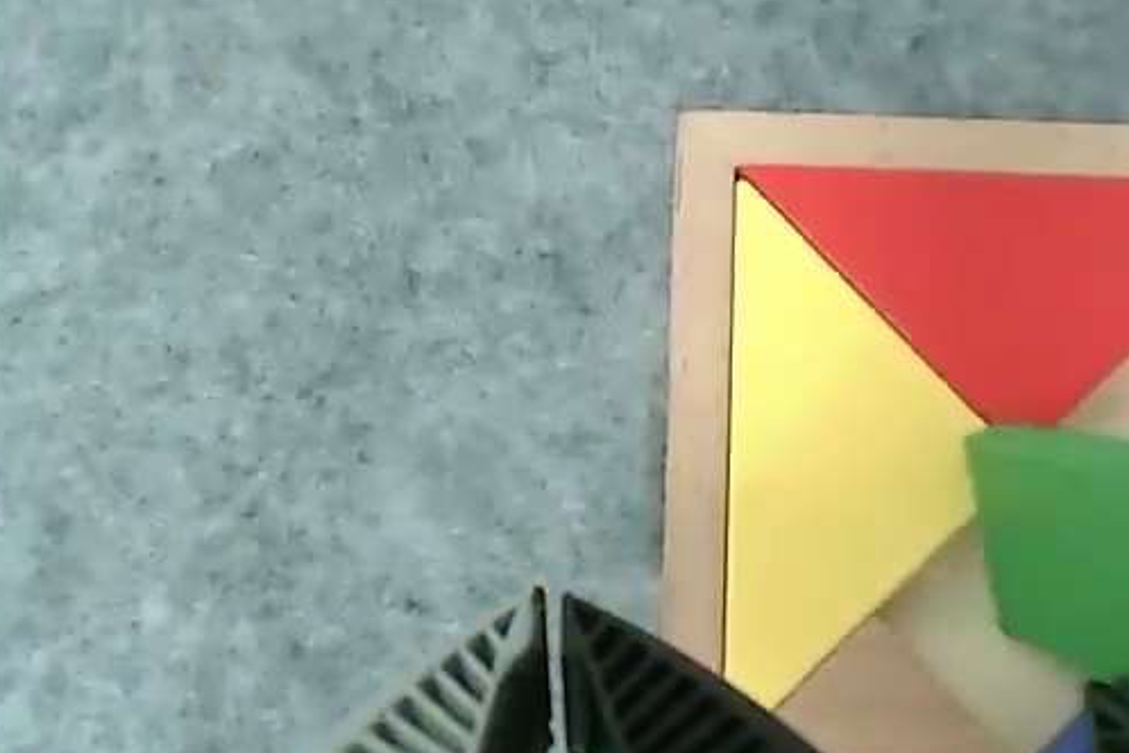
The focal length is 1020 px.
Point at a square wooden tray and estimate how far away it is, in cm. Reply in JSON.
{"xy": [701, 354], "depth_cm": 17.3}
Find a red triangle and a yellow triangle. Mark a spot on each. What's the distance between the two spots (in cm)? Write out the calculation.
Red triangle: pixel (1019, 264), depth ≈ 17.4 cm
Yellow triangle: pixel (828, 457), depth ≈ 17.0 cm
Offset across the image ≈ 4.6 cm
Depth offset = 17.4 - 17.0 = 0.4 cm
Straight-line distance = √(offset across the image² + depth offset²) = √(4.6² + 0.4²) = 4.6 cm
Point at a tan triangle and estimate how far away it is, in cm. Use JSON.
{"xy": [883, 720], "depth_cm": 16.8}
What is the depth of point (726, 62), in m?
0.188
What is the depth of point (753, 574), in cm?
16.8
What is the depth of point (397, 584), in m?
0.178
